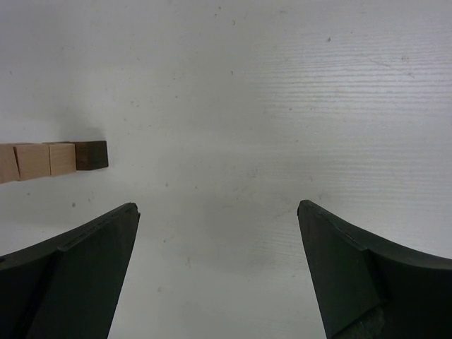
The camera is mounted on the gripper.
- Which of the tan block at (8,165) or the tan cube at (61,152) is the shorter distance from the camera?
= tan block
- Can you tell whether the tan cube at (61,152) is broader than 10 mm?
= Yes
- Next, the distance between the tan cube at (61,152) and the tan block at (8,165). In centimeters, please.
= 4.7
